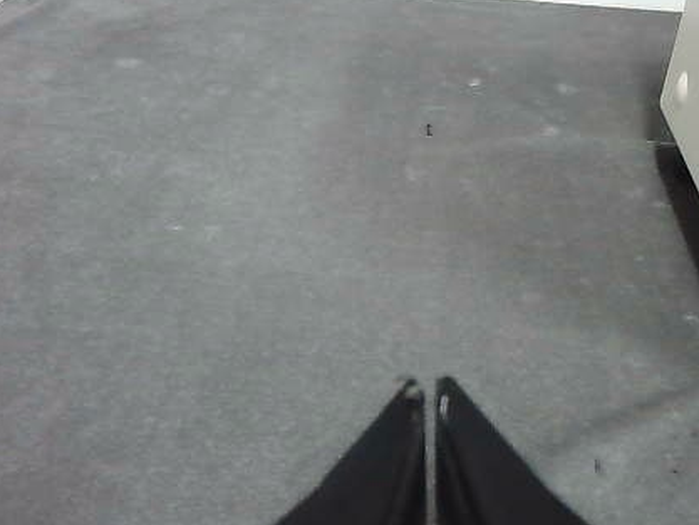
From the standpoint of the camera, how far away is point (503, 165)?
0.421 meters

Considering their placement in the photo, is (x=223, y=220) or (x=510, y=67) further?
(x=510, y=67)

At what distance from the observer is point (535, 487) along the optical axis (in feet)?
0.281

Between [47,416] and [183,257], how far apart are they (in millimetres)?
96

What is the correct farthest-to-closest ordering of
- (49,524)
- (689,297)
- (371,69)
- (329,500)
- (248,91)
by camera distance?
(371,69), (248,91), (689,297), (49,524), (329,500)

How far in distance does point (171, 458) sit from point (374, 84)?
31.5 centimetres

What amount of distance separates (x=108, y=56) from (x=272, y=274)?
0.279 metres

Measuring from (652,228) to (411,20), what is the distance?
12.65 inches

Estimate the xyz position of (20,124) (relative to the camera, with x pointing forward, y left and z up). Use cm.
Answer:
(45.0, 18.4, 7.8)

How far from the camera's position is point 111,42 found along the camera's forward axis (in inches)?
21.86

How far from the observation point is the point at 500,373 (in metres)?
0.290

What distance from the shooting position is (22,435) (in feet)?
0.888

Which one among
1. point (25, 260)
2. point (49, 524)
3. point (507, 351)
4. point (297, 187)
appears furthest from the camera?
point (297, 187)

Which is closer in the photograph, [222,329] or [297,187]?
[222,329]

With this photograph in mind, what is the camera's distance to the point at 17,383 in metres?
0.290

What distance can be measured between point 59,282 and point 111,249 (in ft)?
0.092

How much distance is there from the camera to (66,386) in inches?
11.34

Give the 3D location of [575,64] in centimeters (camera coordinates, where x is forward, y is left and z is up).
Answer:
(54.6, -16.8, 14.7)

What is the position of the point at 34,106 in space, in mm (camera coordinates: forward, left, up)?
(471, 185, 93)

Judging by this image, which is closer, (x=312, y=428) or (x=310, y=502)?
(x=310, y=502)

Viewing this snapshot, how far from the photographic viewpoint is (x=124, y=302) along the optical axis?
1.068 ft

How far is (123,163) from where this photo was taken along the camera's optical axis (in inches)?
16.42

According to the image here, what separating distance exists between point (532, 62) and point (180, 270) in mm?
329
